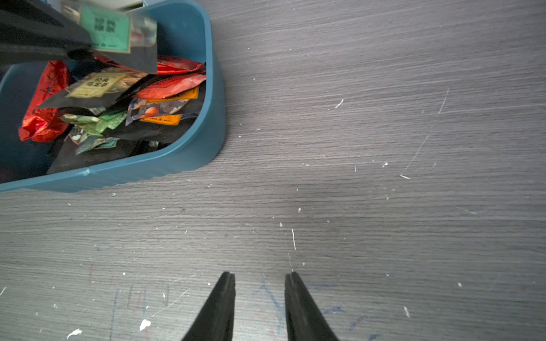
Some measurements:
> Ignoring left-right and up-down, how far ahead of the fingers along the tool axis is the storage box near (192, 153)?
I'd say 9.0 cm.
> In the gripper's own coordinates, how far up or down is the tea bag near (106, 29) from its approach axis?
Go 11.4 cm up.
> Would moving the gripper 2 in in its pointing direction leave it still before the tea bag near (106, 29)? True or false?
true
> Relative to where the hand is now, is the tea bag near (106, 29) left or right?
left
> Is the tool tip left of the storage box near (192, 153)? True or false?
false
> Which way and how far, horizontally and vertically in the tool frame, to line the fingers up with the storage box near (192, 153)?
Shift 6.4 cm left and 2.7 cm up.
